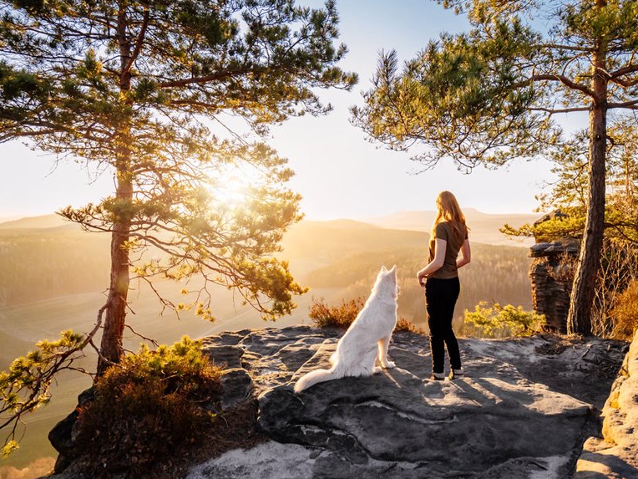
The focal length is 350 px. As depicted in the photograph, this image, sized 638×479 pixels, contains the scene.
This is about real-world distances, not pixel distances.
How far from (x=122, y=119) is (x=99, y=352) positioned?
13.7 ft

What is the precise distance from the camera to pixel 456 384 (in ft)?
16.1

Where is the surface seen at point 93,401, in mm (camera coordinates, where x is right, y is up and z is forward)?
(-2789, -2004, 4836)

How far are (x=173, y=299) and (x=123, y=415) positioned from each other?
79480 mm

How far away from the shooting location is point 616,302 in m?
11.1

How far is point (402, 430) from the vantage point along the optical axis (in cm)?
412

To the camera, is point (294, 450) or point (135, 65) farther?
point (135, 65)

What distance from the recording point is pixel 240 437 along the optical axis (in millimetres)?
4732

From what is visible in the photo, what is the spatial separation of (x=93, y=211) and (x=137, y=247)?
1.42m

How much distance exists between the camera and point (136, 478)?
13.9 feet

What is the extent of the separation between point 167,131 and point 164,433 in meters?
4.71

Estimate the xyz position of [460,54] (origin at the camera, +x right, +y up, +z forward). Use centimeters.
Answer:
(217, 282, 499)

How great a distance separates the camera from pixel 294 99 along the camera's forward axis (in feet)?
23.7

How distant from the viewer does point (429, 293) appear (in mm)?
4672

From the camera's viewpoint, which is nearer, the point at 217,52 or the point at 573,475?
the point at 573,475

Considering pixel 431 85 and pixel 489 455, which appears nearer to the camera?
pixel 489 455

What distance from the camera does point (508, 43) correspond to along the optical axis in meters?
5.26

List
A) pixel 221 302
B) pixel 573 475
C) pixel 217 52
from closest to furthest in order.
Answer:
pixel 573 475
pixel 217 52
pixel 221 302

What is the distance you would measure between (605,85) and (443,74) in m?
5.43

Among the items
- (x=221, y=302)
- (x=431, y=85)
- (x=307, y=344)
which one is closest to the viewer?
(x=431, y=85)

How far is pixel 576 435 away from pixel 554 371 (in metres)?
3.28

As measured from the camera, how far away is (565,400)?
430 cm

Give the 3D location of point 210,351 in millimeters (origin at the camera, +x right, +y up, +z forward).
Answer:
(-2204, -2277, 7697)
